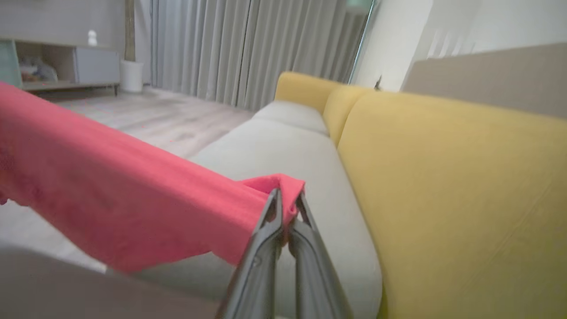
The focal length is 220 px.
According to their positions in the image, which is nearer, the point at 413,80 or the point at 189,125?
the point at 413,80

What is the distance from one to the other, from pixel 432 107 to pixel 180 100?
10.167 ft

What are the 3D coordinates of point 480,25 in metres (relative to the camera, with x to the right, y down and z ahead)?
(1.104, -0.852, 1.150)

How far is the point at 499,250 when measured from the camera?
28.8cm

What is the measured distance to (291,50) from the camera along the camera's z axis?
3.05m

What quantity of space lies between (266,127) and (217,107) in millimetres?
2171

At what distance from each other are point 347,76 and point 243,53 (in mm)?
1532

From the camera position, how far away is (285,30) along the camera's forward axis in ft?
9.69

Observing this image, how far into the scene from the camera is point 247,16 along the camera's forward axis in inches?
114.92

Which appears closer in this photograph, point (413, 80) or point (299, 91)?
point (413, 80)

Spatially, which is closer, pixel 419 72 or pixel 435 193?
pixel 435 193

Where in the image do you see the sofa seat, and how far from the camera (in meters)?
(283, 146), 0.880 meters

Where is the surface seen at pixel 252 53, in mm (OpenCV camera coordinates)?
(-445, -1767, 3102)

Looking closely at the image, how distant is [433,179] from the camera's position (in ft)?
1.41

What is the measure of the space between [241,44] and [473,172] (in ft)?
11.24

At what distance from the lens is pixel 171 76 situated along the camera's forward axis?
3.30 m

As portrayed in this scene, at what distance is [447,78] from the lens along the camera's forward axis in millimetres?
955

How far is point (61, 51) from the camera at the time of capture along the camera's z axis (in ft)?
5.90
